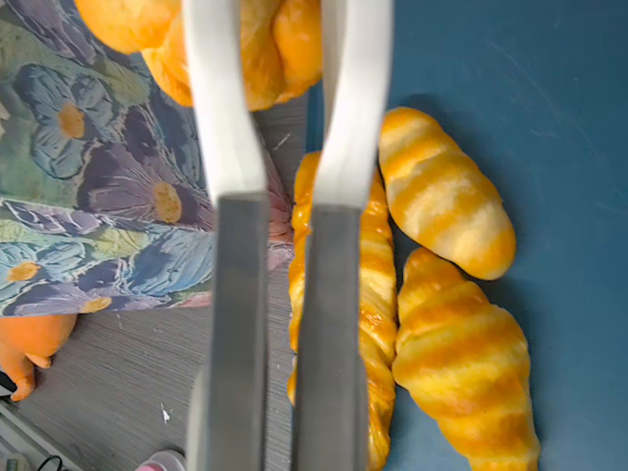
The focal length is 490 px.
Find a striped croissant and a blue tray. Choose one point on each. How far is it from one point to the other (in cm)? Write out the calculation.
Striped croissant: at (462, 345), depth ≈ 28.4 cm
Blue tray: at (569, 5), depth ≈ 30.5 cm
Difference in the image plane ≈ 20.8 cm
Depth difference = 30.5 - 28.4 = 2.1 cm
Total distance = √(difference in the image plane² + depth difference²) = √(20.8² + 2.1²) = 20.9 cm
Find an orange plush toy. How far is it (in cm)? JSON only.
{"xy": [30, 339], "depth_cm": 57.8}
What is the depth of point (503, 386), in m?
0.279
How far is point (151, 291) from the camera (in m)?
0.369
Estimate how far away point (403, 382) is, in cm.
31.0
